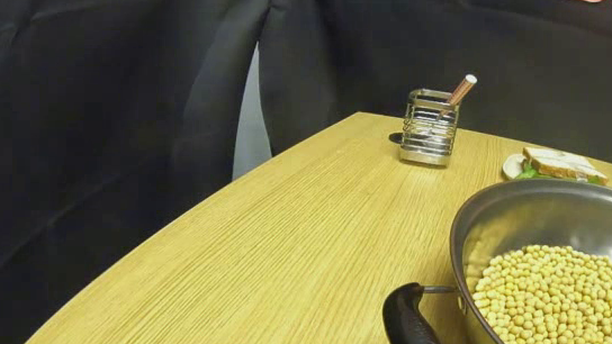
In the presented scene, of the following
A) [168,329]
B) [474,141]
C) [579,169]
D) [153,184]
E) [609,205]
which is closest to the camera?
[168,329]

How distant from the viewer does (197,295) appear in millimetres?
231

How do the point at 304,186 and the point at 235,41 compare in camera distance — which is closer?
the point at 304,186

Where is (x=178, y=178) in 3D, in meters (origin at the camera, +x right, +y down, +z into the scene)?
(-0.295, 0.005, 0.788)

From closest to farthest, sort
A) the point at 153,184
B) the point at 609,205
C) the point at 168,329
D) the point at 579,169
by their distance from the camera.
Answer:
the point at 168,329 < the point at 609,205 < the point at 579,169 < the point at 153,184

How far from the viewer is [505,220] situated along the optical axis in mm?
243

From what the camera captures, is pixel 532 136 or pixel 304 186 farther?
pixel 532 136

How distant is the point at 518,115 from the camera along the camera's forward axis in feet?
2.12

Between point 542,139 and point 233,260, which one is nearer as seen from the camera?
point 233,260

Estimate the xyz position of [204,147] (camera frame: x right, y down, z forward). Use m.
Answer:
(-0.240, -0.068, 0.817)

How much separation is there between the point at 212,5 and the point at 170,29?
118 millimetres

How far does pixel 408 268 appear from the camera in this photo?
25.7 centimetres

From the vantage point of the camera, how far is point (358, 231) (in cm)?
31.0

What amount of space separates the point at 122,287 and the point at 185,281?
55 mm

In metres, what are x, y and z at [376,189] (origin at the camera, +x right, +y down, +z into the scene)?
(0.078, 0.022, 0.392)

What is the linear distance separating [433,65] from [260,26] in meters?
0.44

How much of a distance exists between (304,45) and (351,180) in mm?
572

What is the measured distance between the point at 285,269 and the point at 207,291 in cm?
6.2

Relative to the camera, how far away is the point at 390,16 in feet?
2.37

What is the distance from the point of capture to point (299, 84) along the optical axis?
0.89 m

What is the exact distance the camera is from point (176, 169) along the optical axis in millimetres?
778

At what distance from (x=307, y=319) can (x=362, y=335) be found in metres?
0.04

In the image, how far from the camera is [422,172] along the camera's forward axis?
17.16 inches
